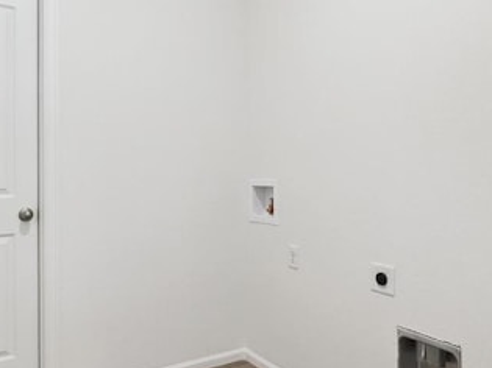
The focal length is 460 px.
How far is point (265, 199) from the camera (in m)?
2.60
